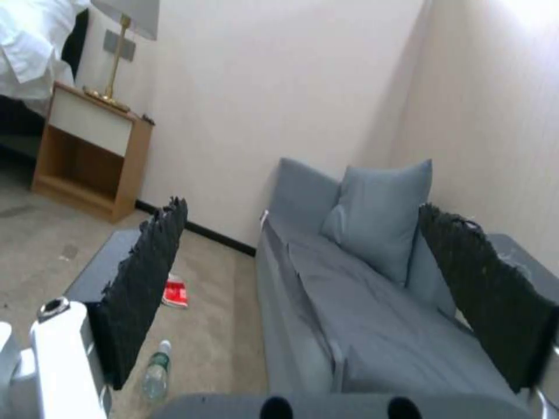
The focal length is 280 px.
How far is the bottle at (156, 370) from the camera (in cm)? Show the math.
True span ≈ 5.5 cm
Endpoints: (145, 370), (169, 372)
Apparent span = √((169 − 145)² + (372 − 370)²) = 24 px
Depth = focal length × true span / apparent span = 280 × 5.5 / 24 = 64.2 cm
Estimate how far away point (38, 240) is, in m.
1.08
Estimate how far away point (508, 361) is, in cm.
8.6
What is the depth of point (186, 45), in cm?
183.1
